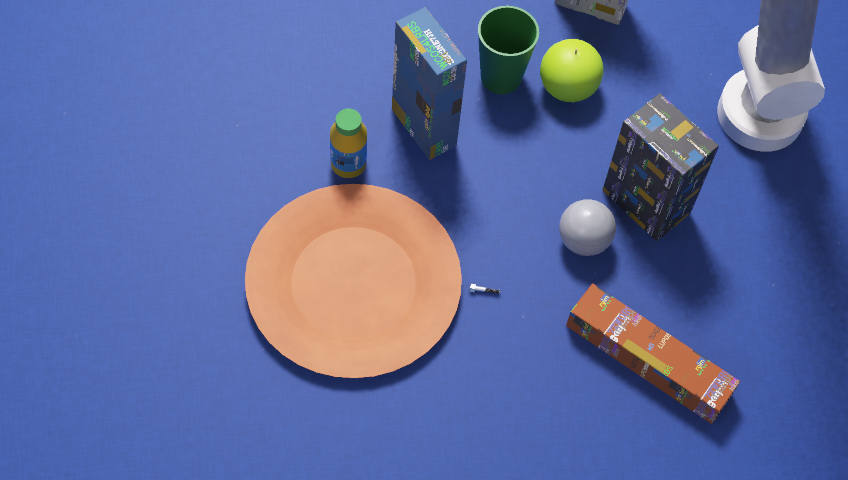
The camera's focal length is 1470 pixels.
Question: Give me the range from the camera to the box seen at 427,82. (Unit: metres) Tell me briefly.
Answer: About 1.68 metres from the camera.

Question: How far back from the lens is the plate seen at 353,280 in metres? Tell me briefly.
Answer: That's 1.71 metres.

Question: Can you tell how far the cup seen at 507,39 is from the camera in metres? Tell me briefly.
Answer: The cup seen at 507,39 sits about 1.84 metres away.

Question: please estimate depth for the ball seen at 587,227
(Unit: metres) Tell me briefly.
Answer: Approximately 1.69 metres.

